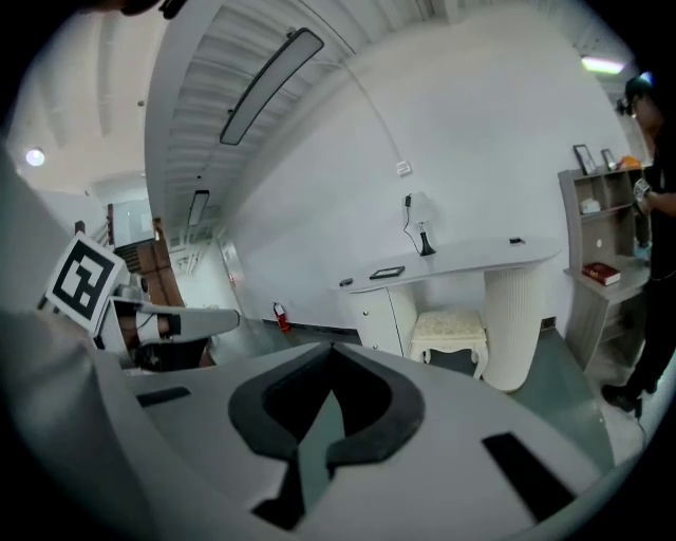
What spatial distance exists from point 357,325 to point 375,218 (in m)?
0.800

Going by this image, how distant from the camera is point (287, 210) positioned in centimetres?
170.7

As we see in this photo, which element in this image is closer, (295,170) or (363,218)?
(363,218)

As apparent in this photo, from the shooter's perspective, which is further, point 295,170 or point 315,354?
point 295,170

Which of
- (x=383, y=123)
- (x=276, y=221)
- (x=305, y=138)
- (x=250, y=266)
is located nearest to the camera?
(x=383, y=123)

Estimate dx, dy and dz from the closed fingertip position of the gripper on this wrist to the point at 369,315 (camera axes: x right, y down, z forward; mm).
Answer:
(182, 209, 717)

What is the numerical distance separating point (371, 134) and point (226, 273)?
407.7 cm

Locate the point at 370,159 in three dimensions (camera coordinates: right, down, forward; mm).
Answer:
(258, -821, 1073)

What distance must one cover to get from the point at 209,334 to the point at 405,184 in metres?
1.239

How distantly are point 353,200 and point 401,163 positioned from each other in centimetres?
46.8

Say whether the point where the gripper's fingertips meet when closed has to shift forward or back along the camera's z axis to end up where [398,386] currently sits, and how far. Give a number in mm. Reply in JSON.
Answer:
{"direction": "back", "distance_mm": 51}

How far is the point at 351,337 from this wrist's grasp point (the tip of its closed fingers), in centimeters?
169.4

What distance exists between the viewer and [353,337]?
5.306 ft

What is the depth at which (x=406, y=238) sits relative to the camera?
1101mm

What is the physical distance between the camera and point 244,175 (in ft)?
6.792

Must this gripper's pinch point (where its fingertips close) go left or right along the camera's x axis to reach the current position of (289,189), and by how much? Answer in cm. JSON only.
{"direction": "left", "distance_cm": 49.8}

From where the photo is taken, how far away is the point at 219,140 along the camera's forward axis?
1.331m

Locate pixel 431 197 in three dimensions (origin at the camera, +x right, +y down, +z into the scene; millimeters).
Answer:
(633, -462, 924)

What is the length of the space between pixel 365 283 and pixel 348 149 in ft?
3.649

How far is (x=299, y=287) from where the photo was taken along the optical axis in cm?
194.4

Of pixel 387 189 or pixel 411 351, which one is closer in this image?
pixel 411 351

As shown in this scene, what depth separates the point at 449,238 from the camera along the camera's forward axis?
931 millimetres

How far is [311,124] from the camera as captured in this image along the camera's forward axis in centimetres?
124.4

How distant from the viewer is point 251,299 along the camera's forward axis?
2946mm

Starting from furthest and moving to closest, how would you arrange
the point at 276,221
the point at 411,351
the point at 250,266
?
the point at 250,266, the point at 276,221, the point at 411,351

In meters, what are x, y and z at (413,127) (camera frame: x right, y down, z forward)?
(0.532, -0.961, 0.830)

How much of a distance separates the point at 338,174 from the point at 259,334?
2597mm
